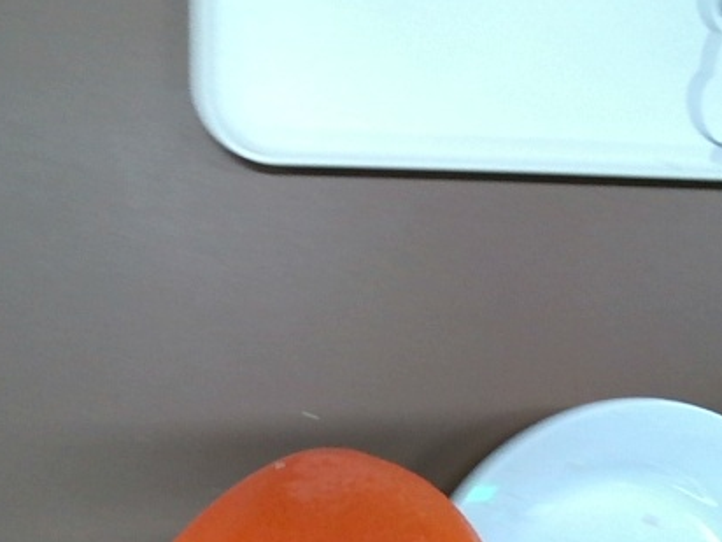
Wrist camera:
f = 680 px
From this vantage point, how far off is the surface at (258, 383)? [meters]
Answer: 0.313
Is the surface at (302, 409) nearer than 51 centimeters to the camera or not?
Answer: yes
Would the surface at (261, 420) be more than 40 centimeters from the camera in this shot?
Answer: no
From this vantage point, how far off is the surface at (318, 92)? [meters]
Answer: 0.322
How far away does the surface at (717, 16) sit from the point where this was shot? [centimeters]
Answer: 35.5
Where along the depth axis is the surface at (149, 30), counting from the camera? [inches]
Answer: 12.4
